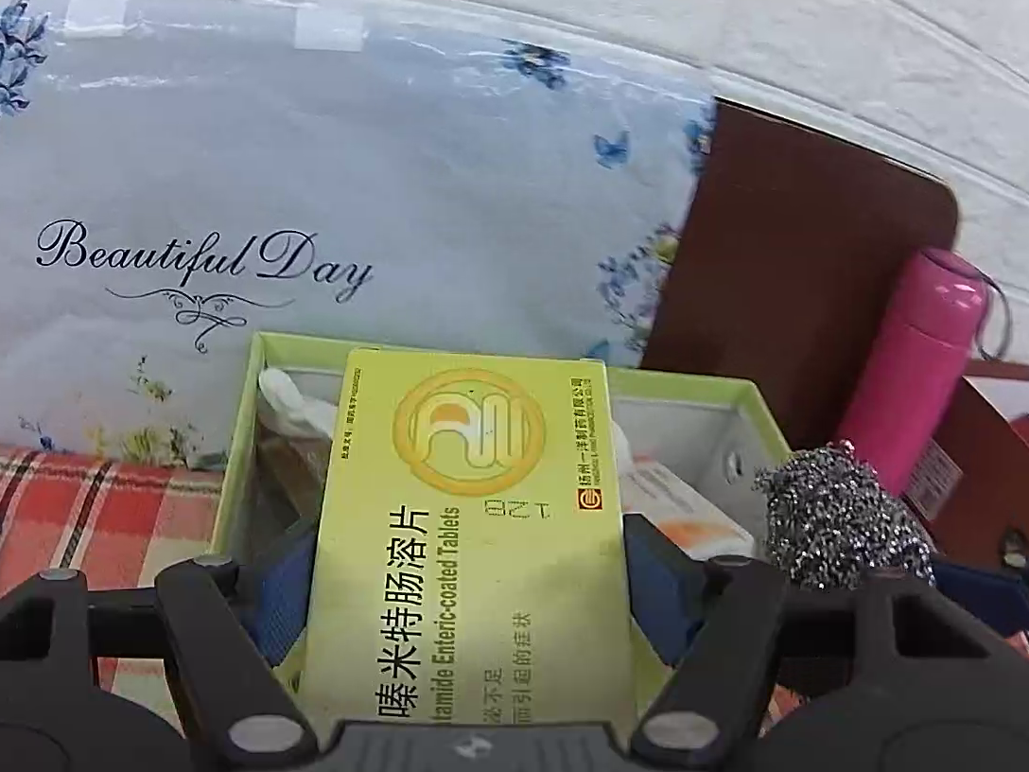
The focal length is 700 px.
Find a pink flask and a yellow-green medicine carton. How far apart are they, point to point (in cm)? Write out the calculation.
Pink flask: pixel (935, 312), depth: about 35.0 cm
Yellow-green medicine carton: pixel (468, 569), depth: about 13.4 cm
Difference in the image plane: about 28.3 cm
Depth difference = 35.0 - 13.4 = 21.6 cm
Total distance = sqrt(difference in the image plane^2 + depth difference^2) = sqrt(28.3^2 + 21.6^2) = 35.6 cm
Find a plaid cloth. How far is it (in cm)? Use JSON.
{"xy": [115, 521], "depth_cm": 33.3}
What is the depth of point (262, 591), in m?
0.11
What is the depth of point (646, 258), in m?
0.36
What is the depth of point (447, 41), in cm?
28.7
